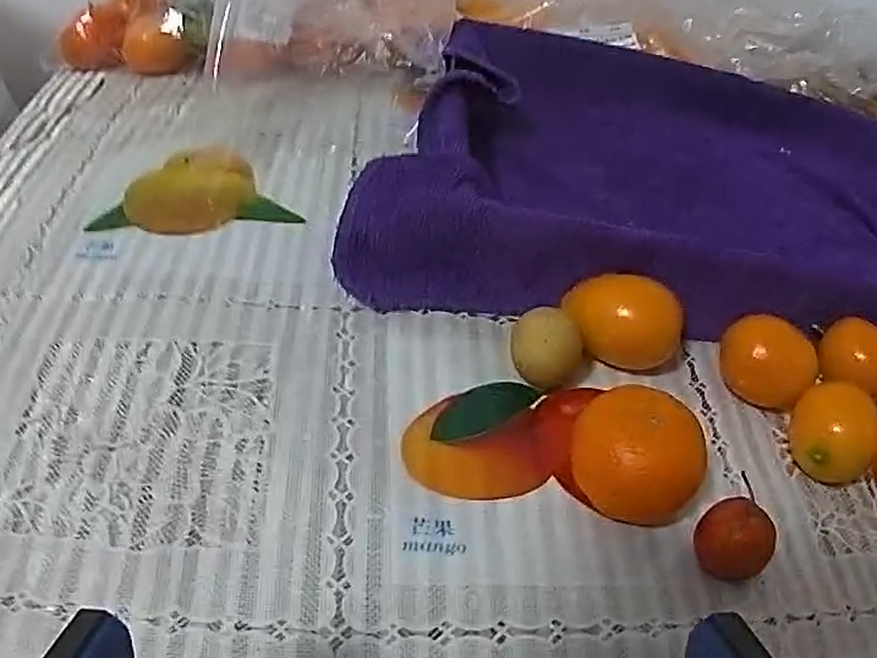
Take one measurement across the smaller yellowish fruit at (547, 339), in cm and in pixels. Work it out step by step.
True size ≈ 2.6 cm
Edge pixels: (547, 307), (547, 390)
Size in pixels = 390 - 307 = 83 px
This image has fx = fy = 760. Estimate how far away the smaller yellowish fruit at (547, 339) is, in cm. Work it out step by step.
Depth = focal length · true size / size in pixels = 760 · 2.6 / 83 = 23.8 cm
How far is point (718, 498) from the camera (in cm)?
21.9
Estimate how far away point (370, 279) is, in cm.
25.2
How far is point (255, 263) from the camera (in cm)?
27.0
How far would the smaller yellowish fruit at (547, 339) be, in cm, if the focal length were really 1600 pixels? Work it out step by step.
Depth = focal length · true size / size in pixels = 1600 · 2.6 / 83 = 50.1 cm
